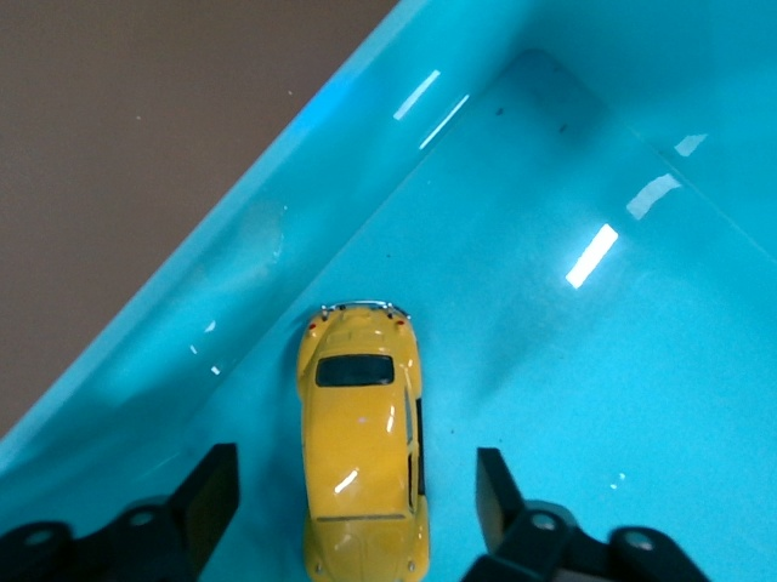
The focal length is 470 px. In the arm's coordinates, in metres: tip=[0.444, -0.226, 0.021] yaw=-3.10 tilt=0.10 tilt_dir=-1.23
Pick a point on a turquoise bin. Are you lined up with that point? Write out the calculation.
Turquoise bin: at (583, 388)
Where the gripper would land: (360, 463)
Gap right in the picture: about 0.088 m
Gap up in the picture: about 0.019 m
Picture right, in the arm's axes = (cos(yaw), sin(yaw)) = (cos(-3.10), sin(-3.10)) = (-0.999, -0.042)
Picture up, in the arm's axes = (-sin(yaw), cos(yaw)) = (0.042, -0.999)
Move = gap right * picture right + gap up * picture up = 0.088 * (-0.999, -0.042) + 0.019 * (0.042, -0.999) = (-0.087, -0.023) m
Target = tip + move = (0.444, -0.226) + (-0.087, -0.023) = (0.357, -0.249) m
Distance to move = sqrt((-0.087)^2 + (-0.023)^2) = 0.090 m
Lined up (within 0.02 m)? 0.090 >= 0.02, so no
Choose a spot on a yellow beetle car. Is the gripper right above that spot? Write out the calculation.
Yellow beetle car: at (362, 412)
Where the gripper would land: (360, 463)
Gap right in the picture: about 0.002 m
Gap up in the picture: about 0.021 m
Picture right, in the arm's axes = (cos(yaw), sin(yaw)) = (cos(-3.10), sin(-3.10)) = (-0.999, -0.042)
Picture up, in the arm's axes = (-sin(yaw), cos(yaw)) = (0.042, -0.999)
Move = gap right * picture right + gap up * picture up = 0.002 * (-0.999, -0.042) + 0.021 * (0.042, -0.999) = (-0.001, -0.021) m
Target = tip + move = (0.444, -0.226) + (-0.001, -0.021) = (0.443, -0.247) m
Distance to move = sqrt((-0.001)^2 + (-0.021)^2) = 0.021 m
Lined up (within 0.02 m)? 0.021 >= 0.02, so no
